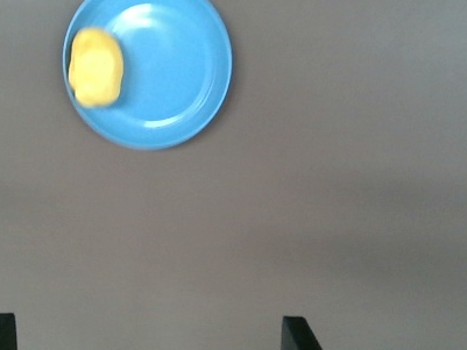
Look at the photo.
Query: With depth held fixed, what translation aligns the gripper with the blue plate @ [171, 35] in centimeters?
Result: right: 0.1, up: 16.6
Query: By how much should the gripper move forward to bring its tips level with the blue plate in centimeters? Just the number.
Result: 39.3
